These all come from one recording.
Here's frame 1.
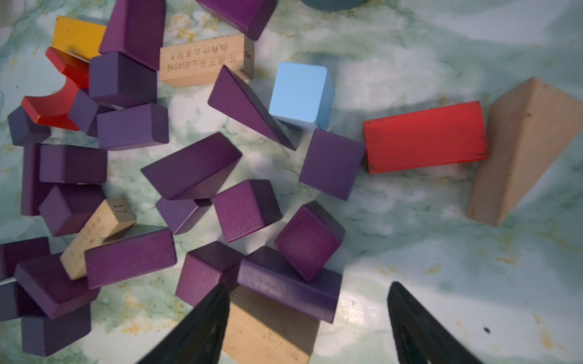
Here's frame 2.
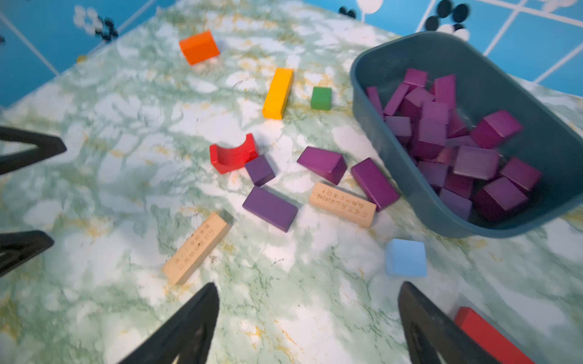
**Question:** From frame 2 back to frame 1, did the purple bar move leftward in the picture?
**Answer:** yes

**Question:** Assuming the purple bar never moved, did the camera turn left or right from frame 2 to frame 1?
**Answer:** right

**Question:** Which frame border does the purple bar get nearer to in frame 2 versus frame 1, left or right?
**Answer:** right

